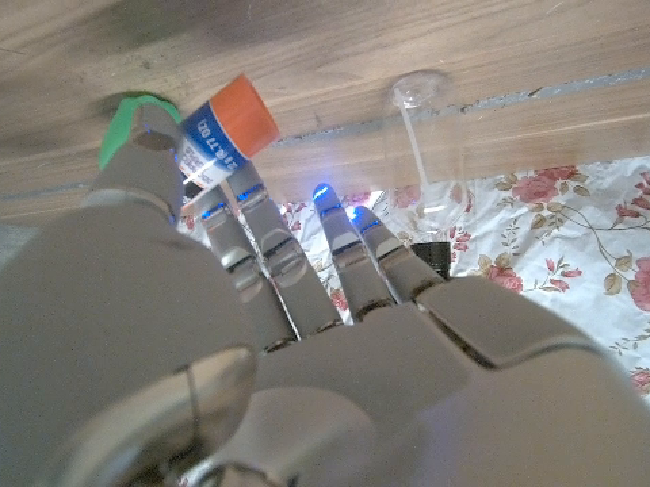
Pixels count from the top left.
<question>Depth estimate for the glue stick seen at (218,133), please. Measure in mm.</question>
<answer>Estimated at 119mm.</answer>
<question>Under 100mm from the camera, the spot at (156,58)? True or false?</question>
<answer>false</answer>
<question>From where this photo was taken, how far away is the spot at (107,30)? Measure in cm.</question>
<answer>Roughly 17.9cm.</answer>
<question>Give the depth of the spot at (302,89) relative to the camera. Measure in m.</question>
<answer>Its depth is about 0.248m.</answer>
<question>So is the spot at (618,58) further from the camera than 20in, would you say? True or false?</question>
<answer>false</answer>
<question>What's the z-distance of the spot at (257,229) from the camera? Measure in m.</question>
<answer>0.129m or so.</answer>
